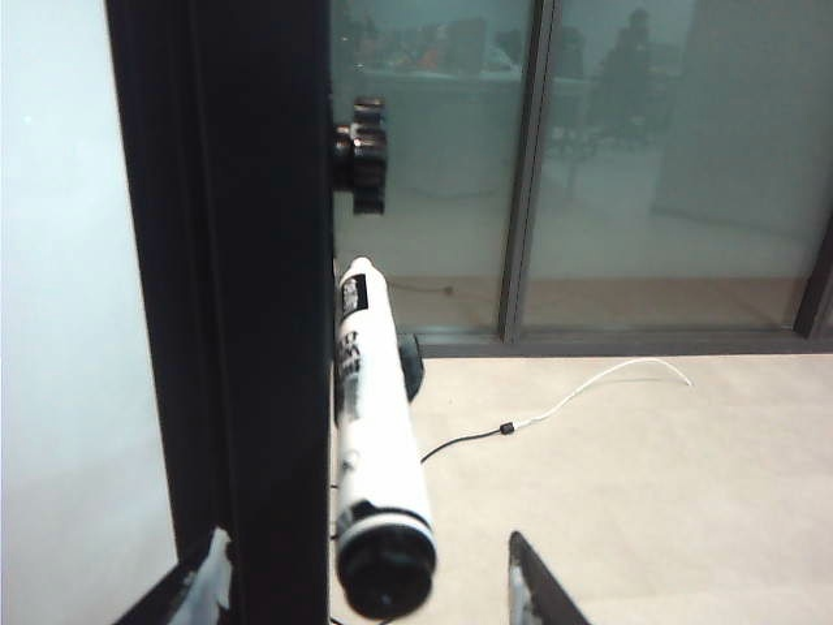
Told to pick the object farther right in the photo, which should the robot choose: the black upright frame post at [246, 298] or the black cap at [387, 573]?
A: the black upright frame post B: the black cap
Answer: B: the black cap
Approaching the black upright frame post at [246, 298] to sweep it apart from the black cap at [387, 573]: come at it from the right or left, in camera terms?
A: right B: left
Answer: A: right
